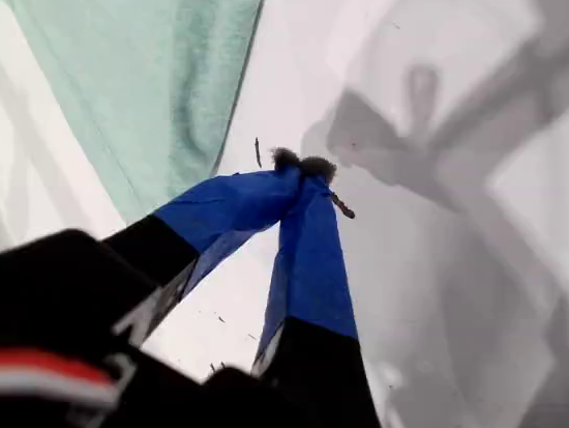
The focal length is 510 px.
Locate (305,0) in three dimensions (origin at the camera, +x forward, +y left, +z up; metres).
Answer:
(0.115, -0.005, 0.048)

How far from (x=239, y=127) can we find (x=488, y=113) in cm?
7.7

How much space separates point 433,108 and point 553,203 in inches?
1.11

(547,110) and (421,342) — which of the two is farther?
(421,342)

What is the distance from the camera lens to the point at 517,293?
0.322ft

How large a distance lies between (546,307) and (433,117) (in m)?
0.042

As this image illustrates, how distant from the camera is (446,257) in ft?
0.355

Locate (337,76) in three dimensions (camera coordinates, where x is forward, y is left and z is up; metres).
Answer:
(0.116, -0.012, 0.031)

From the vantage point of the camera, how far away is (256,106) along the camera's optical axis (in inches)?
5.53

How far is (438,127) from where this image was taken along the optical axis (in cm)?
10.0

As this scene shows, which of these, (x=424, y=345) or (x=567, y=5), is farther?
(x=424, y=345)

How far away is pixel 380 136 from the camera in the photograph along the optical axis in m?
0.112

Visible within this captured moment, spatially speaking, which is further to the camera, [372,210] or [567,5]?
[372,210]

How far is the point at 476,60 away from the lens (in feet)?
0.296

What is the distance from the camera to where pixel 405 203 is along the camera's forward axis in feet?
0.369

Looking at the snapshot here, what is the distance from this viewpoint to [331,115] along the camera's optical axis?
12.1cm

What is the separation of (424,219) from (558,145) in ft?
0.105

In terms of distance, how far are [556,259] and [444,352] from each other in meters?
0.037

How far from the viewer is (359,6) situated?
105 millimetres

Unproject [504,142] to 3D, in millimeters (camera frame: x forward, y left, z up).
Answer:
(91, -39, 13)
